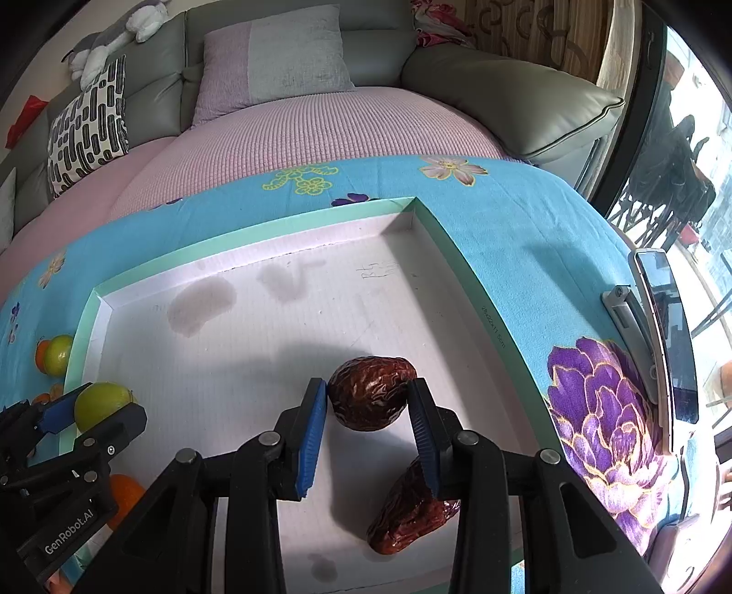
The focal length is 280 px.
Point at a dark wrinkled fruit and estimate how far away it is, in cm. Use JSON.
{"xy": [367, 390], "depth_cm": 11.2}
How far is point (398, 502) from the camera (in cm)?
9.2
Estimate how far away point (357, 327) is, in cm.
16.5
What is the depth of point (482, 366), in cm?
14.8
